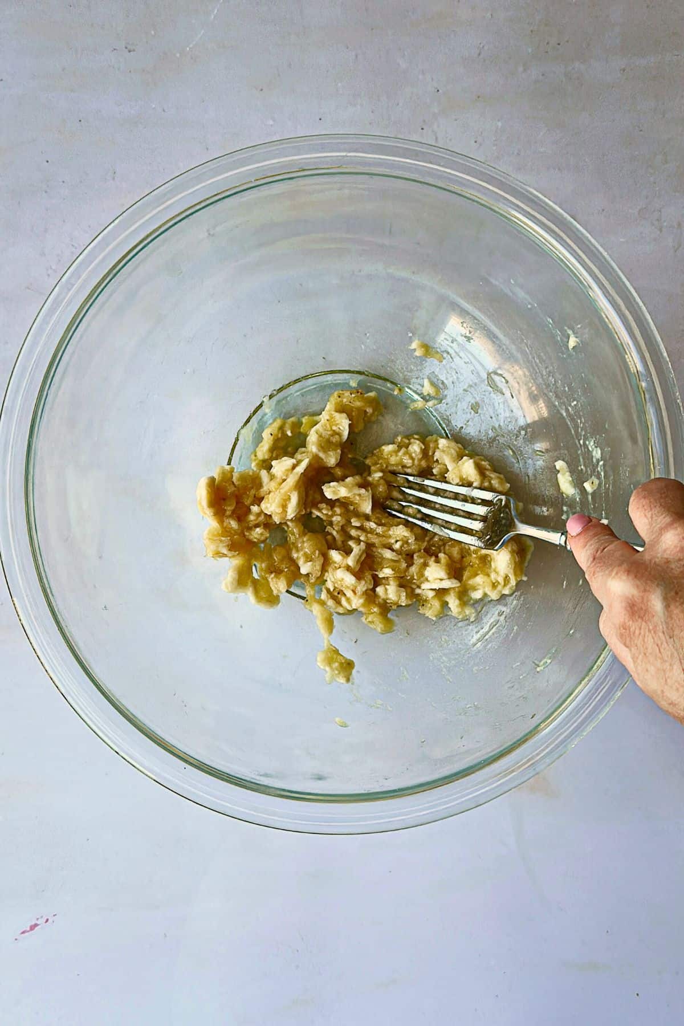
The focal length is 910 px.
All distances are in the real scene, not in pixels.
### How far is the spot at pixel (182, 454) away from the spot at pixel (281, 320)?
Roughly 6.8 centimeters.

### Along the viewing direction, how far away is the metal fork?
It's 35.5 centimeters away.

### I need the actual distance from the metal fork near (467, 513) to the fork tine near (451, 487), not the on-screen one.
Approximately 1.2 centimeters.

